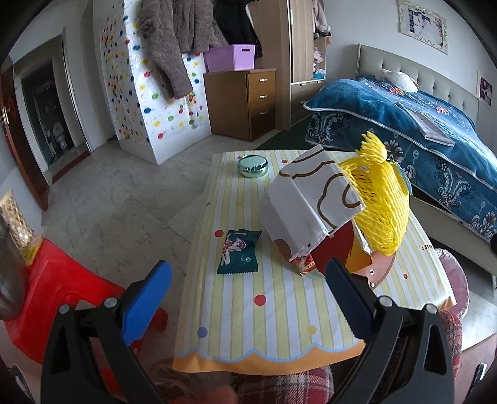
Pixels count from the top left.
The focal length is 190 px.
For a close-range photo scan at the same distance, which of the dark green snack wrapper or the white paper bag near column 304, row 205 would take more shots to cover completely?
the white paper bag

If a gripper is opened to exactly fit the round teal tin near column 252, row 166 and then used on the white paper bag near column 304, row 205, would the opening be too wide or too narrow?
too narrow

